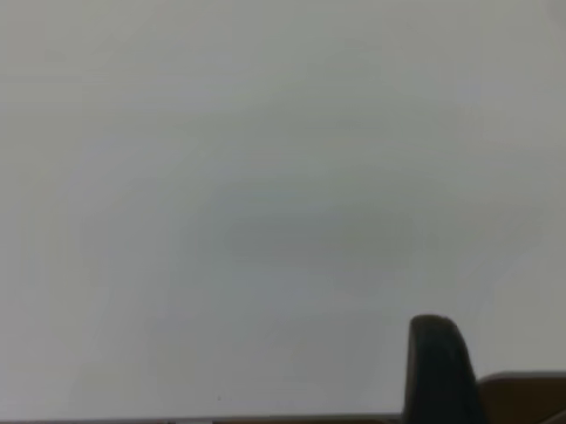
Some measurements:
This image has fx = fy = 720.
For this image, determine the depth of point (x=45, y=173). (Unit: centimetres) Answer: 53.1 cm
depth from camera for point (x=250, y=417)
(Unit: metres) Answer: 0.459 m
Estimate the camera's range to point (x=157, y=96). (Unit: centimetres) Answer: 55.3 cm
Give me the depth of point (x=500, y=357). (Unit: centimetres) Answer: 46.4 cm
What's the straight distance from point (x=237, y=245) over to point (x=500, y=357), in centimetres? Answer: 19.2 cm
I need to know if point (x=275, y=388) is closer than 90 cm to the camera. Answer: yes
